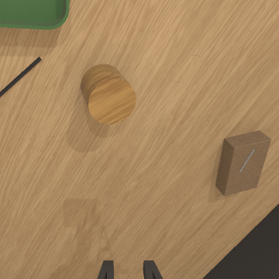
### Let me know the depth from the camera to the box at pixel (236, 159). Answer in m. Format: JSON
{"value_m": 0.477}

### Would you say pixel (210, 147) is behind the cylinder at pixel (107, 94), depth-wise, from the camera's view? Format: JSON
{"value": true}

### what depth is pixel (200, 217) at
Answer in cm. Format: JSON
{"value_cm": 59.0}

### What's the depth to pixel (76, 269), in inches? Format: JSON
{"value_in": 21.7}

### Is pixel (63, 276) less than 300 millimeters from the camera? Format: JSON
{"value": false}

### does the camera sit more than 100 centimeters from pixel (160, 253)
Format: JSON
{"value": false}

